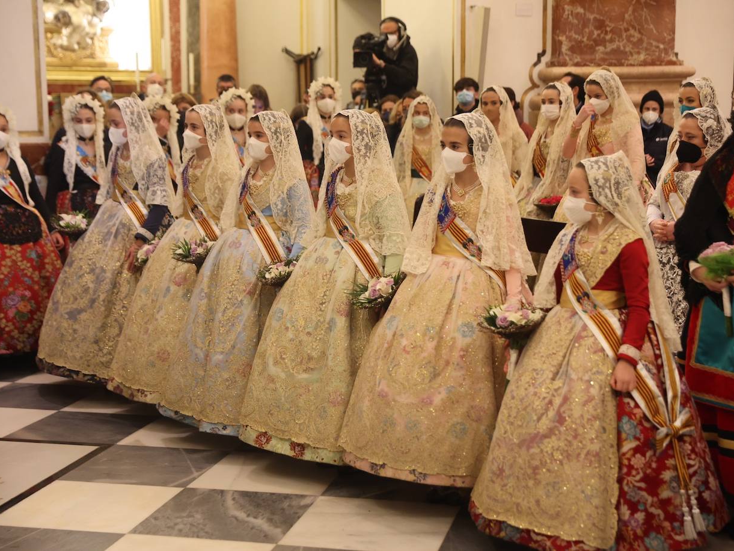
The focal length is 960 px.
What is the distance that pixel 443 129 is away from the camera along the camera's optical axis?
396 centimetres

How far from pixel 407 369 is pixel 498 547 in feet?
2.49

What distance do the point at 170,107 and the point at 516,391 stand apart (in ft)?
14.4

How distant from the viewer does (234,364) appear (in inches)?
183

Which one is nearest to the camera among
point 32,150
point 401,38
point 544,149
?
point 544,149

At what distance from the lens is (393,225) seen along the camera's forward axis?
14.0ft

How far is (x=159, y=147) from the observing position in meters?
5.74

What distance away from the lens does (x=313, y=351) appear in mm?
4264

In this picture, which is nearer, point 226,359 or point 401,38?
point 226,359

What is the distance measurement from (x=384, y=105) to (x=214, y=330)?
4207 millimetres

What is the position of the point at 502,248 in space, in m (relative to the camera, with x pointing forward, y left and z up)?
(3.84, -0.54, 0.11)

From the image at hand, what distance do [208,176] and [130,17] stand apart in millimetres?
7825

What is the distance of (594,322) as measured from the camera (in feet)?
11.1

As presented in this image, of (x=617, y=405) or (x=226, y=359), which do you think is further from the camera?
(x=226, y=359)

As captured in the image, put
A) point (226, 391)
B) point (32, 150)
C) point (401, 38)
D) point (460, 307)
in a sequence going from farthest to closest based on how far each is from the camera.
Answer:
point (401, 38)
point (32, 150)
point (226, 391)
point (460, 307)

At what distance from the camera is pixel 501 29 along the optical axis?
335 inches

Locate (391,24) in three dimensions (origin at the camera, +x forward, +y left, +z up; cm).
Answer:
(901, -23, 236)

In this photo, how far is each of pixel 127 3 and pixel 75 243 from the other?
7.08 meters

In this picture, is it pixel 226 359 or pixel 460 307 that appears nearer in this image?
pixel 460 307

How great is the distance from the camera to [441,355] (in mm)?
3792

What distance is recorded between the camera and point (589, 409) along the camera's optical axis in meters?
3.23

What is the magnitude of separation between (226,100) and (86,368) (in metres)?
2.02

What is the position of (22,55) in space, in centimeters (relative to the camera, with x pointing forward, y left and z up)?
(760, 272, 174)
